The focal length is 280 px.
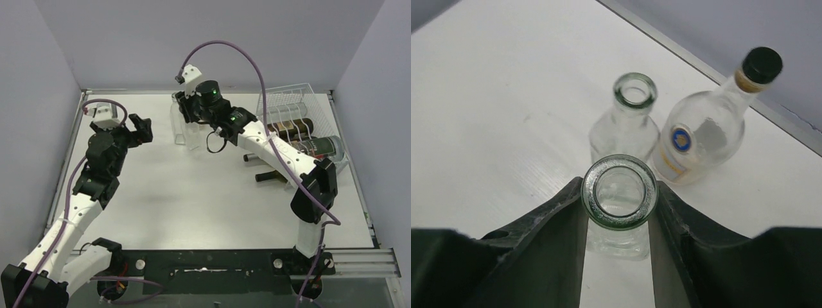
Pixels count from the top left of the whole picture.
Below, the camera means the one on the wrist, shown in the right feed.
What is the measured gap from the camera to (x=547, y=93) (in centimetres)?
46.5

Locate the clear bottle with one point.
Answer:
(620, 162)

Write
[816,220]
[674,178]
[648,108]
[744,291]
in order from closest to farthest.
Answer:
1. [744,291]
2. [648,108]
3. [674,178]
4. [816,220]

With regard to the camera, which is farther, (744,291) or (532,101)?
(532,101)

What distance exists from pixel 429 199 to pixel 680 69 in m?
0.452

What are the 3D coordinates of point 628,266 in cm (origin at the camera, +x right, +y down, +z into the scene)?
(1.8, 15.7, 38.6)

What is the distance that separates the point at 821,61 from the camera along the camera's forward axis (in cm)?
38.5

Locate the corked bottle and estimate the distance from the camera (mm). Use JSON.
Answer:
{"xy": [700, 138], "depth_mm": 285}

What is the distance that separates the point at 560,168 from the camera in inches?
16.75

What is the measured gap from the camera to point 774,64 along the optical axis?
0.662 feet

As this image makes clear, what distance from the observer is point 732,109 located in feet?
0.822

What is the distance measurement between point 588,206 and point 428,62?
50.8 centimetres

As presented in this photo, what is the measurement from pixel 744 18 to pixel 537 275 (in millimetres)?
473

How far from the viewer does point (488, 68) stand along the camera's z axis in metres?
0.474

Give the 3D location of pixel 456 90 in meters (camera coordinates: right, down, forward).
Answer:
(-0.262, -0.104, 0.456)

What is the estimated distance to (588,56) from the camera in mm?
494

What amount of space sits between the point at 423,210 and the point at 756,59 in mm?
449

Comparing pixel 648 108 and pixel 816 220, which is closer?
pixel 648 108

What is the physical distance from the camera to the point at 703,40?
496mm
